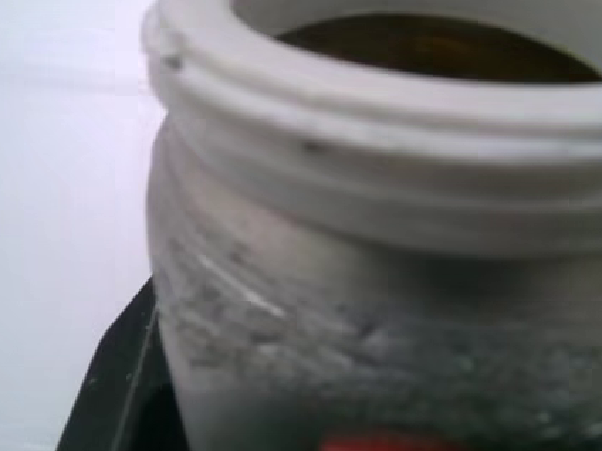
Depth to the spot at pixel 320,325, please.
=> 6.5 cm
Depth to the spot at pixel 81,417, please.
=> 6.6 cm
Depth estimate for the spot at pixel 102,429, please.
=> 6.2 cm
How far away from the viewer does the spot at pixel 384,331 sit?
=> 6.4 cm
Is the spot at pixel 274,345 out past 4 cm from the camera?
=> Yes
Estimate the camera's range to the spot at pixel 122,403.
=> 6.3 cm
